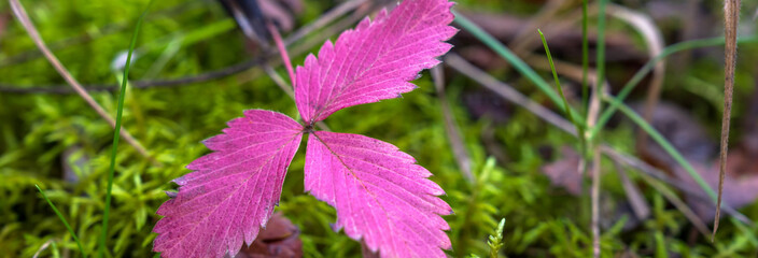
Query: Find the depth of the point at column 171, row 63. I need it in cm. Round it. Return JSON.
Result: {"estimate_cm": 22}
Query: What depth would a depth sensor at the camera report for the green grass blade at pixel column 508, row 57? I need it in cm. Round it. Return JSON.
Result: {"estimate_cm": 17}
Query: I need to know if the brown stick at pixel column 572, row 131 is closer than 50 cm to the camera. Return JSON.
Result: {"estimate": true}
